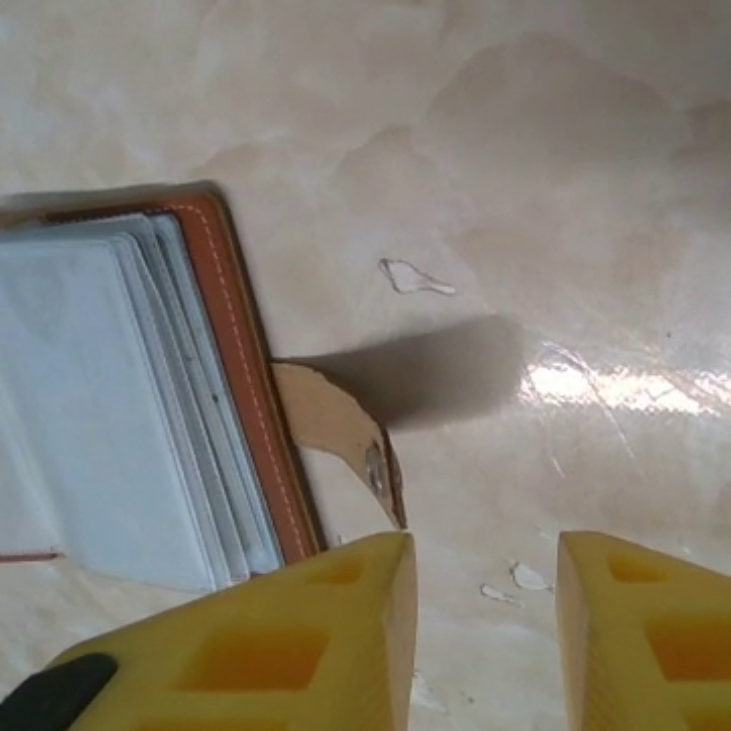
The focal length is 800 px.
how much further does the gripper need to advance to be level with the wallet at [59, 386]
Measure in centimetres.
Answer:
roughly 9.8 centimetres
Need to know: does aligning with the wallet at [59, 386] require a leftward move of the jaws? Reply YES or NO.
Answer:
YES
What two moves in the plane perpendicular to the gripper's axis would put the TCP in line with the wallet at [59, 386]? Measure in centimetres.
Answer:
left: 10.7 centimetres / down: 4.1 centimetres
